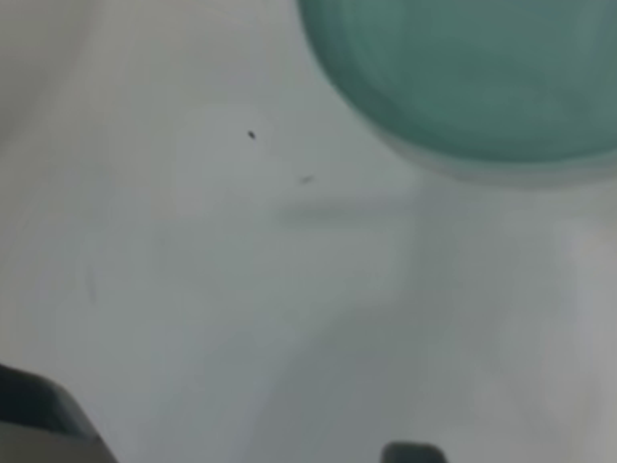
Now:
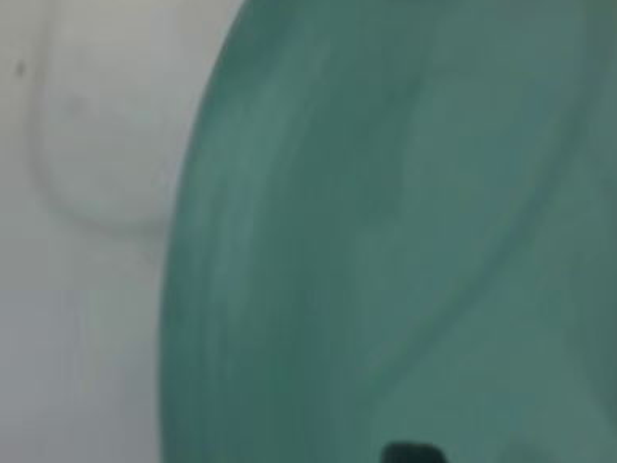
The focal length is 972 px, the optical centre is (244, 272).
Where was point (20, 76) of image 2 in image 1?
[251, 149]
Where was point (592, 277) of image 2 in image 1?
out of view
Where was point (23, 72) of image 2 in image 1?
[254, 146]
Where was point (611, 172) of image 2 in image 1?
out of view
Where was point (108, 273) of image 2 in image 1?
[337, 345]
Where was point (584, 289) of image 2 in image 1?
out of view
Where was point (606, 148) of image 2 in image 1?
out of view
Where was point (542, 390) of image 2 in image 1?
out of view
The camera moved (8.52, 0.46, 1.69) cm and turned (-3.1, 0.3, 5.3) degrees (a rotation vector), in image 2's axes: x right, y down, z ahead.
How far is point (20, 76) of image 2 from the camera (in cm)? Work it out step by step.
In image 1: (251, 149)
Lens distortion: small
With the camera's turn undone = (251, 149) rotated by (3.1, -0.3, -5.3) degrees = (232, 95)
Shift in x = 232 − 20 = 212 px
Pixels from centre = 232 − 244 = -12 px
Depth = (focal length × move right − pixels from centre × move ahead) / shift = (972 × 8.52 − (-12) × 1.69) / 212 = (8281.44 − (-20.28)) / 212 = 8301.72 / 212 = 39.2 cm
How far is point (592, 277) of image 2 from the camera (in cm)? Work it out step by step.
In image 1: out of view, so can't triangulate
Depth ≈ 27.8 cm
